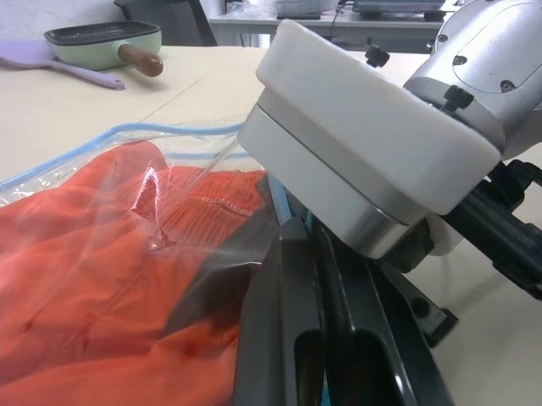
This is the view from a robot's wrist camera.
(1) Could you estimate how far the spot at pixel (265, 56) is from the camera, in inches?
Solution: 2.9
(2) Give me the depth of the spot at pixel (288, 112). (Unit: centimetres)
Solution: 6.9
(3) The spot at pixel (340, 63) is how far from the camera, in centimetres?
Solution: 6.3
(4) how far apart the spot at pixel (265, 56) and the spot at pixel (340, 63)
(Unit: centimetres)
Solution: 1.9
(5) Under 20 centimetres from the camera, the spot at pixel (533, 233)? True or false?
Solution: True.
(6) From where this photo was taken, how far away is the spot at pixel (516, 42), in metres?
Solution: 0.106
